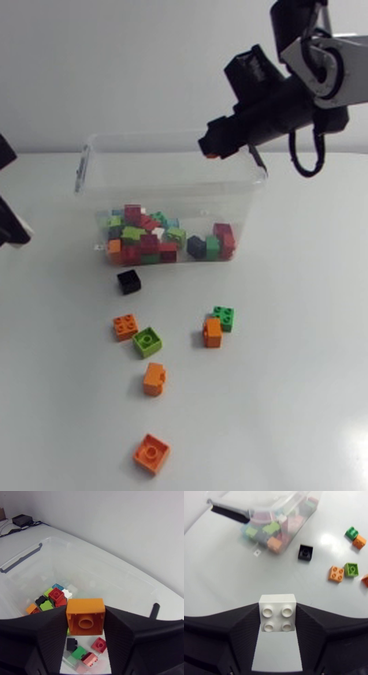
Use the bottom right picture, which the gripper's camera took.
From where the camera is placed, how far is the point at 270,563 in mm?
284

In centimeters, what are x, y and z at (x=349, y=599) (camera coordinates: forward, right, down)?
(24.0, 17.8, 4.4)

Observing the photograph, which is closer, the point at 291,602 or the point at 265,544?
the point at 291,602

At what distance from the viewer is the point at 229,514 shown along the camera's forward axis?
14.0 centimetres

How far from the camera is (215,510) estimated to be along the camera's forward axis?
152 mm

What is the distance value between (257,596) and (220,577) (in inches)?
4.87

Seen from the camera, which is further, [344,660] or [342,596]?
[342,596]

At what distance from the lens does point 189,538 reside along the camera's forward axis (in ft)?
1.17

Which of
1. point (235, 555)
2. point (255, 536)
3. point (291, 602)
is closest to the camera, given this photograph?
point (291, 602)

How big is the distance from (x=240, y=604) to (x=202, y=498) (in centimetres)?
48.2

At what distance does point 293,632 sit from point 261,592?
0.392 feet

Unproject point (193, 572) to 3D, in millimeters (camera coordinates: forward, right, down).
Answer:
(315, -273, -31)

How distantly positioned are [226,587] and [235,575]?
0.04m

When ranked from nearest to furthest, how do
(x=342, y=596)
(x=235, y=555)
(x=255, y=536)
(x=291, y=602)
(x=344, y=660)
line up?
(x=344, y=660)
(x=291, y=602)
(x=342, y=596)
(x=255, y=536)
(x=235, y=555)

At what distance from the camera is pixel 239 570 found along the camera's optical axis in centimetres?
29.2

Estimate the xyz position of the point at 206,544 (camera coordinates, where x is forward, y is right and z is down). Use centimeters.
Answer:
(33.1, -24.2, -12.8)

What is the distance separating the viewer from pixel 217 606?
27.9 centimetres

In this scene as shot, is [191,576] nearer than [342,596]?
No

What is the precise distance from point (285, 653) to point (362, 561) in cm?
31.1

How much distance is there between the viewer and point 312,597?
0.25 m

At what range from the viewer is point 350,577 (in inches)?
9.85

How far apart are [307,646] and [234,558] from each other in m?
0.29

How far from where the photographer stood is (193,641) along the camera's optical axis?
45 mm
